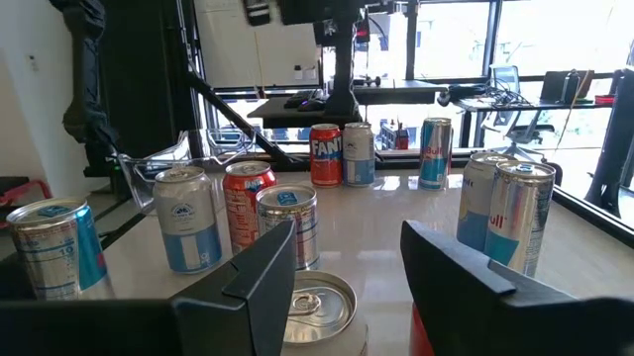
Prompt: How far is it from the fingertips to the silver can at (287, 201), in millimeters? Roughly is fine. Number only.
Response: 164

